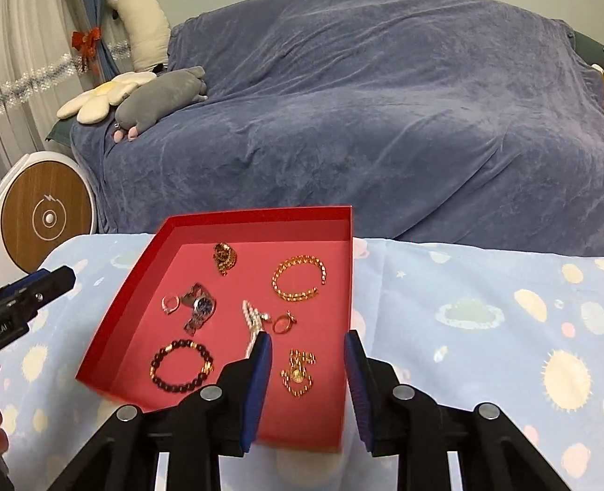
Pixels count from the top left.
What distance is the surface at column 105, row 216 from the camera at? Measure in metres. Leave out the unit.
1.052
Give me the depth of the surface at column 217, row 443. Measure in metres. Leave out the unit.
0.059
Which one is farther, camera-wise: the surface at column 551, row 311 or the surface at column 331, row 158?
surface at column 331, row 158
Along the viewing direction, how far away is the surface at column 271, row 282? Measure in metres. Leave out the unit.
0.311
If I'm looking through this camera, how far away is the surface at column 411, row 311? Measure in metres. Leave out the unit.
0.251
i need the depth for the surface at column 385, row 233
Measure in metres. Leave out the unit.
0.759
